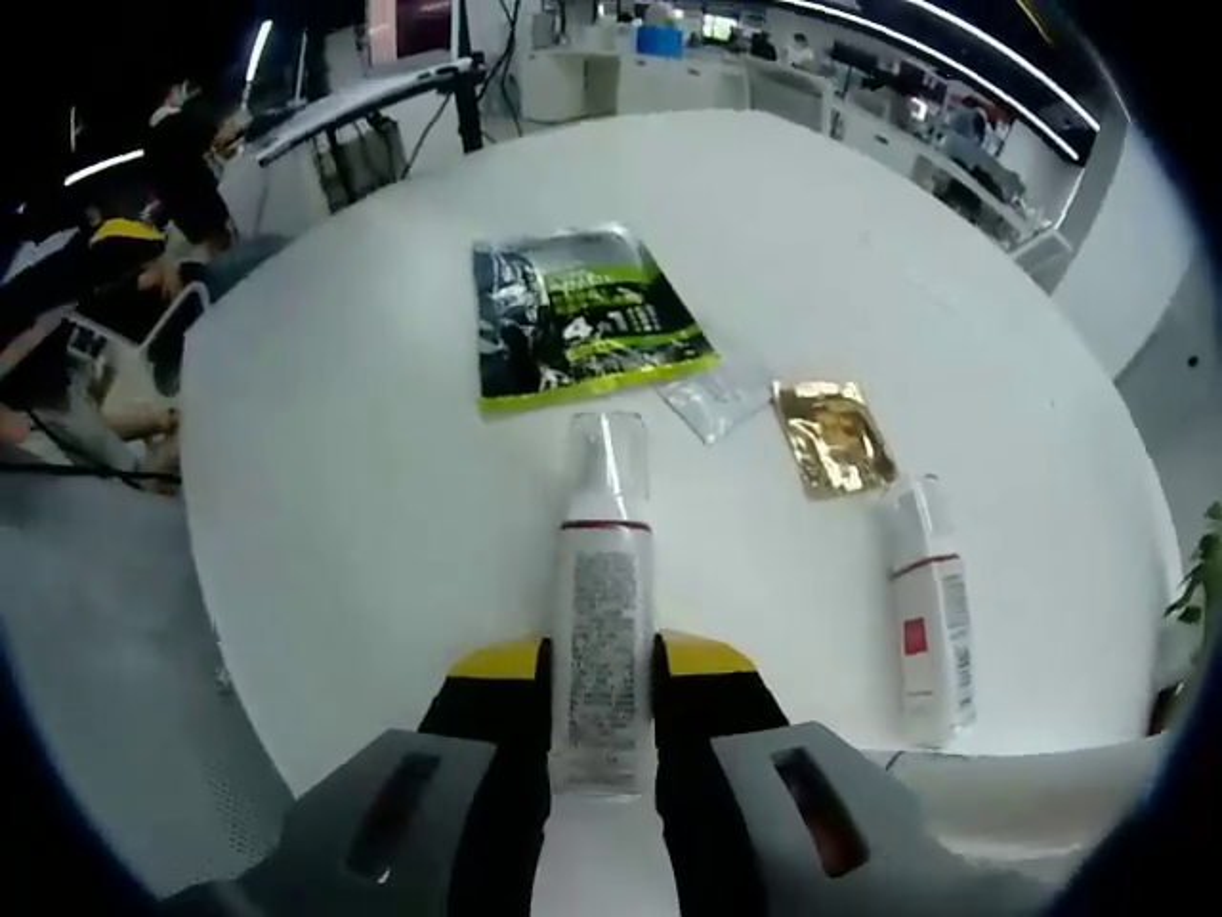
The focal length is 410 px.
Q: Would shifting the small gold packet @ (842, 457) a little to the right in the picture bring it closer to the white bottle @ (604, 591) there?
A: no
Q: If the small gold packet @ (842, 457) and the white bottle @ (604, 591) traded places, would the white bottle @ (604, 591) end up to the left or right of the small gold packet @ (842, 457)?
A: right
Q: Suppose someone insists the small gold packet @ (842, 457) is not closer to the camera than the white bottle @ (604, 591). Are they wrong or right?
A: right
